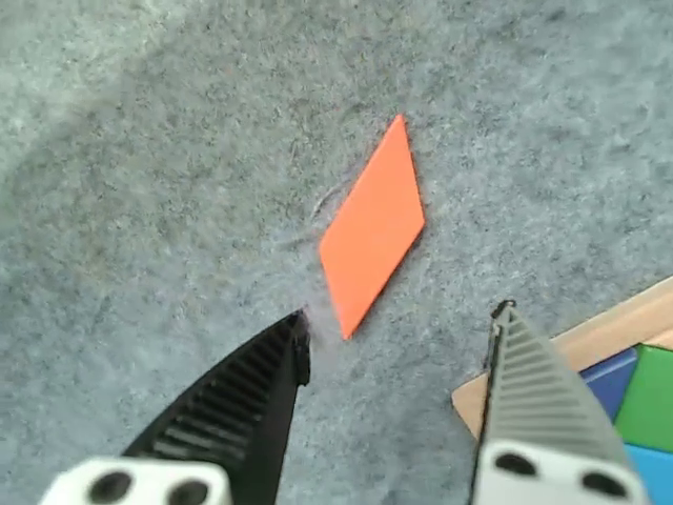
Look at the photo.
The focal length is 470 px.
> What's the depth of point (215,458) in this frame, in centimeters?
The estimated depth of point (215,458) from the camera is 8.1 centimeters.
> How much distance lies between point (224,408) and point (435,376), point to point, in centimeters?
The distance from point (224,408) to point (435,376) is 9.9 centimeters.
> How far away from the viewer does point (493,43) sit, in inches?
Seen from the camera, point (493,43) lies at a depth of 5.6 inches.
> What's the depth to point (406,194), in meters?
From the lens, point (406,194) is about 0.149 meters away.
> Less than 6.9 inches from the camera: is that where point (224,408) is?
Yes
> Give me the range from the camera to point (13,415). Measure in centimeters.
Seen from the camera, point (13,415) lies at a depth of 19.8 centimeters.
